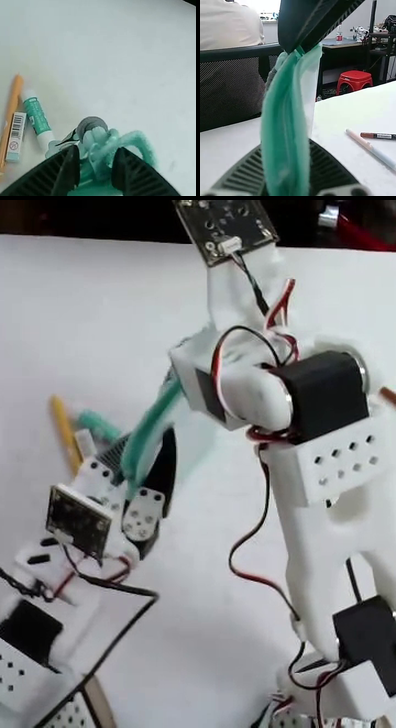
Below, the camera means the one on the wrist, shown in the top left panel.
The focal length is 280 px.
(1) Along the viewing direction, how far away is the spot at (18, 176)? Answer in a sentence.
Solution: The range from the camera to the spot at (18, 176) is 32.4 cm.
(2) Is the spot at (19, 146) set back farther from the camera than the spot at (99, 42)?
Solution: no
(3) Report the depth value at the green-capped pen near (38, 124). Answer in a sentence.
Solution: From the lens, the green-capped pen near (38, 124) is about 33.2 cm away.
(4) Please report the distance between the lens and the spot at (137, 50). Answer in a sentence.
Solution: As far as I can tell, the spot at (137, 50) is 39.0 cm from the camera.
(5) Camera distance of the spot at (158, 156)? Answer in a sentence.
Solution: From the lens, the spot at (158, 156) is about 34.6 cm away.
